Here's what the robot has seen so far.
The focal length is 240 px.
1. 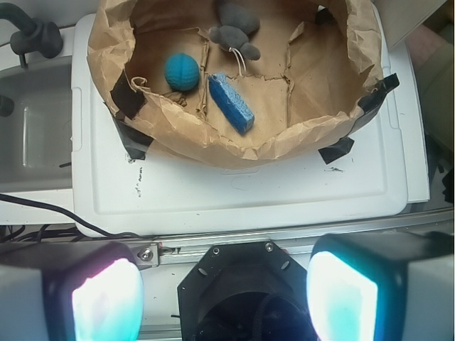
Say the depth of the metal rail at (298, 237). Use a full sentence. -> The camera sees the metal rail at (298, 237) at a depth of 0.283 meters.
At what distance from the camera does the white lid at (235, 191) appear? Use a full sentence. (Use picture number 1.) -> The camera sees the white lid at (235, 191) at a depth of 0.287 meters.
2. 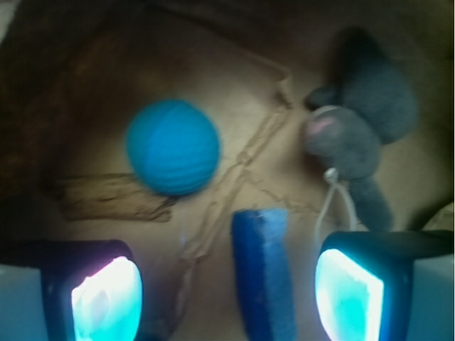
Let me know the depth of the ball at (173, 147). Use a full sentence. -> Seen from the camera, the ball at (173, 147) lies at a depth of 0.109 meters.
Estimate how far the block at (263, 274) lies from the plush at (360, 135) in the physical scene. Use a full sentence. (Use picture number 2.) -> Taking depth into account, the plush at (360, 135) and the block at (263, 274) are 0.083 meters apart.
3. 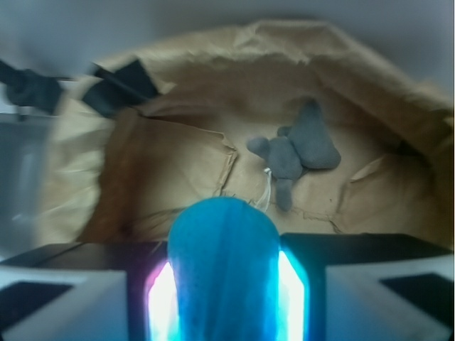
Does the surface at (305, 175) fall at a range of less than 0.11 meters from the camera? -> No.
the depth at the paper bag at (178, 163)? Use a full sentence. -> The range from the camera to the paper bag at (178, 163) is 0.229 meters.
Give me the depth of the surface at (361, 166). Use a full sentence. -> Relative to the camera, the surface at (361, 166) sits at a depth of 0.204 meters.
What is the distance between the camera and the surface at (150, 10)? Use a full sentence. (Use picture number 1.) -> The estimated depth of the surface at (150, 10) from the camera is 0.273 meters.
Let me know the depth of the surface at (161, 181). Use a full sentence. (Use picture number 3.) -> From the lens, the surface at (161, 181) is about 0.227 meters away.
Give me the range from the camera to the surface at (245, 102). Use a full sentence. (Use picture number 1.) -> The distance between the lens and the surface at (245, 102) is 0.292 meters.
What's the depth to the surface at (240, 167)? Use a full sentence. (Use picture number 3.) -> From the look of it, the surface at (240, 167) is 0.222 meters from the camera.
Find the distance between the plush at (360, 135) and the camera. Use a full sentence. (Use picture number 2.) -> The camera sees the plush at (360, 135) at a depth of 0.114 meters.
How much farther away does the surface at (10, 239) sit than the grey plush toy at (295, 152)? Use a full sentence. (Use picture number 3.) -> The distance from the camera to the surface at (10, 239) exceeds that to the grey plush toy at (295, 152) by 0.090 meters.
